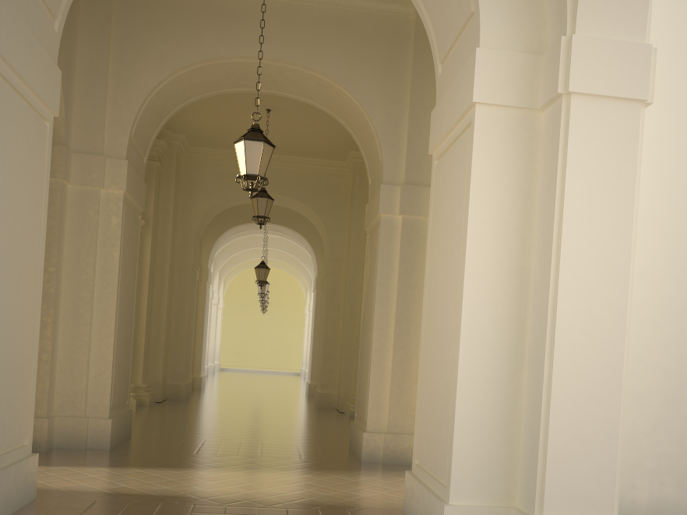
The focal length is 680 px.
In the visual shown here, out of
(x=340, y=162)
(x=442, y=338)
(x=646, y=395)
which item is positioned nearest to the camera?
(x=442, y=338)

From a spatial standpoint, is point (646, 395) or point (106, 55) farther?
point (106, 55)

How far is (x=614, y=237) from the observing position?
5132 millimetres

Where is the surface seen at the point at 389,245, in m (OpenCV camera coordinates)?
(0.67, -0.16, 9.95)

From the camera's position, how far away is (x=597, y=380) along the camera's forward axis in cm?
498

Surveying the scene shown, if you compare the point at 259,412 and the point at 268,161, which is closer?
the point at 268,161

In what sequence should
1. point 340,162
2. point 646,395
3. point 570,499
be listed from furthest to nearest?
1. point 340,162
2. point 646,395
3. point 570,499

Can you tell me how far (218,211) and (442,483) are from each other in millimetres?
14917

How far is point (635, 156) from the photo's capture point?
5.23 m

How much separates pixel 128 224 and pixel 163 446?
3.27 metres

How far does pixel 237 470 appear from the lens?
8192mm

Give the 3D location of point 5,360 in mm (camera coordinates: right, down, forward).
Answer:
(-2751, 838, 5501)

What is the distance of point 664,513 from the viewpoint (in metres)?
6.74

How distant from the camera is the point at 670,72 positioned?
24.1 feet

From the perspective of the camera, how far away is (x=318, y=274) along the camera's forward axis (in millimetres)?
22884

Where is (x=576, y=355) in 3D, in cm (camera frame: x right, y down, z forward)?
(172, 72, 499)

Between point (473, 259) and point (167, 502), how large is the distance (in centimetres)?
369

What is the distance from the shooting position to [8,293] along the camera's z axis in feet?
18.2

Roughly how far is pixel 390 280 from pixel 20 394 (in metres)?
5.42

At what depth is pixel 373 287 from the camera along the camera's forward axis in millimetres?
10097

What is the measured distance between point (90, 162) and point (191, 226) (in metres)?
8.67

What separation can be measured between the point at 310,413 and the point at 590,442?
11.9 m

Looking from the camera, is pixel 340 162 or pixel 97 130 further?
pixel 340 162
